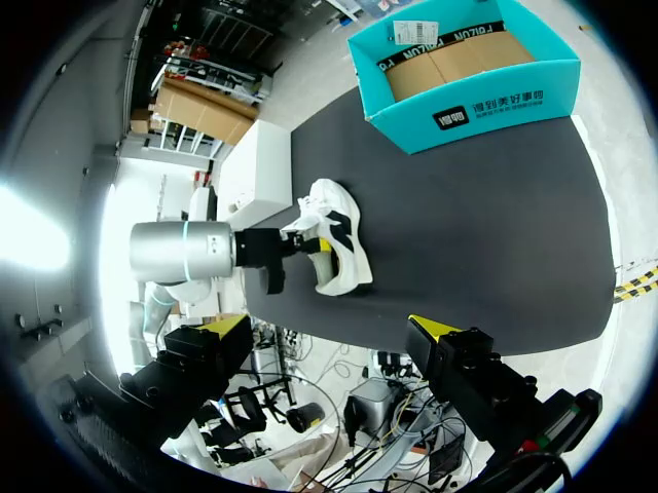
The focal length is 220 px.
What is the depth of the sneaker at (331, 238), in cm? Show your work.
Real size ≈ 22.7 cm
Endpoints: (308, 196), (357, 285)
Size in the image = √((357 - 308)² + (285 - 196)²) = 102 px
Distance from the camera = focal length × real size / size in the image = 220 × 22.7 / 102 = 49.0 cm
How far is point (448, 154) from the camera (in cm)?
35.2
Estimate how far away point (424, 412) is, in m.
0.824
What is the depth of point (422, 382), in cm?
89.8
